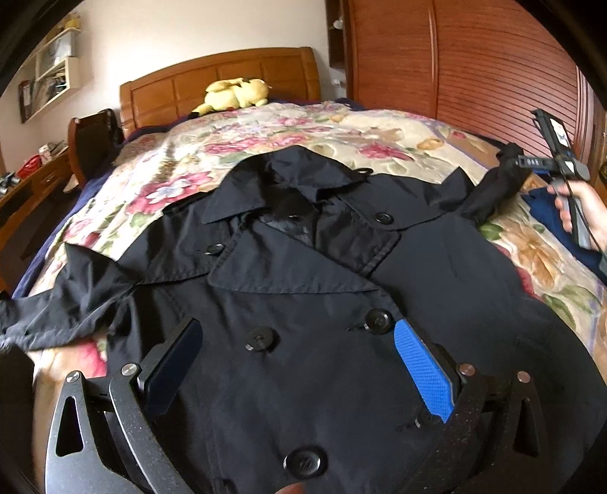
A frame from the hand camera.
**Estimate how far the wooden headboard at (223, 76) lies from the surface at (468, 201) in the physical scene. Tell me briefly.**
About 1.607 m.

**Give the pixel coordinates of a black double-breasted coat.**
(311, 274)

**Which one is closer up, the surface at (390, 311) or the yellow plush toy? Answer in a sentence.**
The surface at (390, 311) is nearer.

